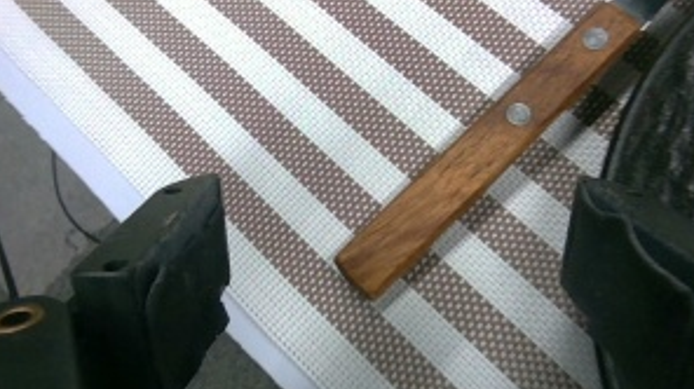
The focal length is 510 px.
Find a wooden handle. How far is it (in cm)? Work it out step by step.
Location: (385, 249)
Edges: (352, 282), (623, 12)
Size in the image = √((623 - 352)² + (282 - 12)²) = 383 px
True size ≈ 9.8 cm
Distance = focal length × true size / size in the image = 510 × 9.8 / 383 = 13.0 cm
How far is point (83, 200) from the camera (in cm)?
95.4
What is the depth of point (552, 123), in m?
0.130
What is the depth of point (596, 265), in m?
0.094
